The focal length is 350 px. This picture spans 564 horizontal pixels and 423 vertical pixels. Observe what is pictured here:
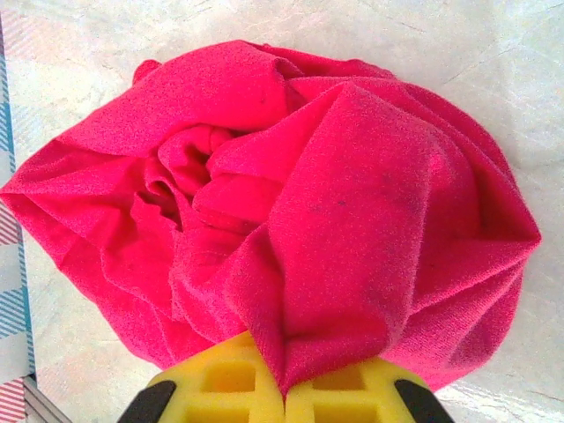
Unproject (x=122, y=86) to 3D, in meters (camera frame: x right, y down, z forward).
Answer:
(-0.160, -0.130, 0.354)

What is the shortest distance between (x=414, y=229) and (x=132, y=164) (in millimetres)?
224

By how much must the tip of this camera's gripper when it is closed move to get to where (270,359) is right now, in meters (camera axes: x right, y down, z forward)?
(-0.003, -0.005, -0.023)

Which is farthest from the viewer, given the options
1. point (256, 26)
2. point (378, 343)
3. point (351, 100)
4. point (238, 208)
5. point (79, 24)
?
point (79, 24)

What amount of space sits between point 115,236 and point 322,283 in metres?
0.234

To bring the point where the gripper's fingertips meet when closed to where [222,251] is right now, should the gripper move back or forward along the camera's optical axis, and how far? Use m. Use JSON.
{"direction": "forward", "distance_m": 0.068}

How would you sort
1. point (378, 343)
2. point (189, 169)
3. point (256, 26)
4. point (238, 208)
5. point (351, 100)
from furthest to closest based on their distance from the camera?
point (256, 26), point (189, 169), point (238, 208), point (351, 100), point (378, 343)

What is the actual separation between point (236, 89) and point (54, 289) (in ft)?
1.694

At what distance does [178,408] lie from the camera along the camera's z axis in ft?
0.182

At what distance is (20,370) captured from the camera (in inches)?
26.29

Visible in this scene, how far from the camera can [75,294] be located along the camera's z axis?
476 mm

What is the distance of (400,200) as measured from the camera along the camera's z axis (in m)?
0.088

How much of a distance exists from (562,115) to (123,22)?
0.369m

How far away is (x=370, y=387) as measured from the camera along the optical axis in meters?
0.061

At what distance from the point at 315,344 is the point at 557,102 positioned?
0.153m

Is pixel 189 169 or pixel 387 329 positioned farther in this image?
pixel 189 169

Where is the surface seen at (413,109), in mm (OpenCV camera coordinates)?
(52, -39, 132)

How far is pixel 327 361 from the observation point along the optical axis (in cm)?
7.0

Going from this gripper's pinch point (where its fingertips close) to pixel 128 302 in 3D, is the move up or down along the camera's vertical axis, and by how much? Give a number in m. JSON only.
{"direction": "down", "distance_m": 0.032}

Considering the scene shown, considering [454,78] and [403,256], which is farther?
[454,78]

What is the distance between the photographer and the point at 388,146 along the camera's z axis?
0.097 metres

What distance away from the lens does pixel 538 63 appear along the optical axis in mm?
149

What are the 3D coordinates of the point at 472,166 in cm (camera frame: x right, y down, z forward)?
(7.2, -1.7, 12.7)

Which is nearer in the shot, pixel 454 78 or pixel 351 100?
pixel 351 100

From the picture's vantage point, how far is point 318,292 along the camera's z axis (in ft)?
0.259

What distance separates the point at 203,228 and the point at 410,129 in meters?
0.111

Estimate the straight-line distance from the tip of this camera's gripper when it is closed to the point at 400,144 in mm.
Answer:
63
